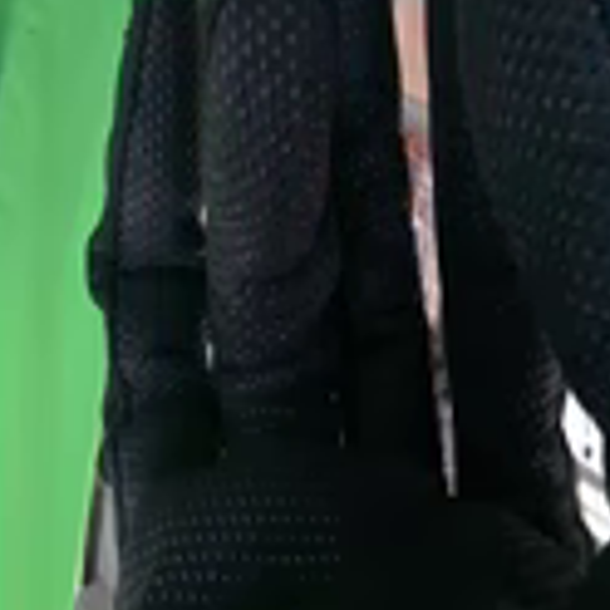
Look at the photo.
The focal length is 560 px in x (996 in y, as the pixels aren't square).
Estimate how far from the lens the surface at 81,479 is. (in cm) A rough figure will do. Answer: 138
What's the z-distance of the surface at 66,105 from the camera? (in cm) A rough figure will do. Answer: 120
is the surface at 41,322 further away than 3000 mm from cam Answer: No.
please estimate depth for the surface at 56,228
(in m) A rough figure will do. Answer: 1.22
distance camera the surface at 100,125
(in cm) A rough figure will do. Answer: 126
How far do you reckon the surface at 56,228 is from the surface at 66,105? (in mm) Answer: 149
